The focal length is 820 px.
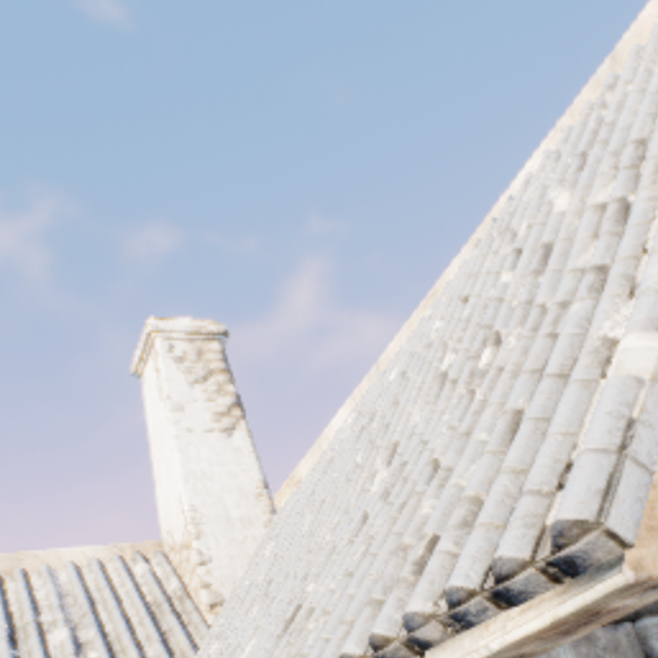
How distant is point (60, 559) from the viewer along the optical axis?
8.25 metres

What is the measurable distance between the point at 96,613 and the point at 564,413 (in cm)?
667

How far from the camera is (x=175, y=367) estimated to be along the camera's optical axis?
9240 mm

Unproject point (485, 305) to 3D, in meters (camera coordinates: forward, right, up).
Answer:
(4.06, 0.76, 0.08)

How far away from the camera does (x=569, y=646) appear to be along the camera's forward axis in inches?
83.2

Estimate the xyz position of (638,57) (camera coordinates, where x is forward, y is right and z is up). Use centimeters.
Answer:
(448, 158, 131)

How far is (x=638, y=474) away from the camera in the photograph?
1471 mm

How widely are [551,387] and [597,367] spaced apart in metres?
0.22

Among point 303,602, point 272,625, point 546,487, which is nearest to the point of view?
point 546,487

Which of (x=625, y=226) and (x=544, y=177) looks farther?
(x=544, y=177)

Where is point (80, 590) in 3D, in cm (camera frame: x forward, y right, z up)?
(773, -241, -256)

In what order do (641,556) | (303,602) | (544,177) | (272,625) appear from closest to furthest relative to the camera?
(641,556) < (303,602) < (272,625) < (544,177)

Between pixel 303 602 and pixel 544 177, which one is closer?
pixel 303 602

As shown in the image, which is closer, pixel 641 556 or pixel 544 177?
pixel 641 556

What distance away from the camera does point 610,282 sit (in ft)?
7.42

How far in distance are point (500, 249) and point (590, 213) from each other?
4.30 feet

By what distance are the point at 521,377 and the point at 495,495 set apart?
668 mm

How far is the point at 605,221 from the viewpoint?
2.83 metres

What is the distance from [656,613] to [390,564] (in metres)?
0.87

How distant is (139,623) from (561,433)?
655 centimetres

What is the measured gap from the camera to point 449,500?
2.29 metres

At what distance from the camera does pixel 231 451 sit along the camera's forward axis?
346 inches

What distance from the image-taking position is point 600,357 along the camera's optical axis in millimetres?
1984
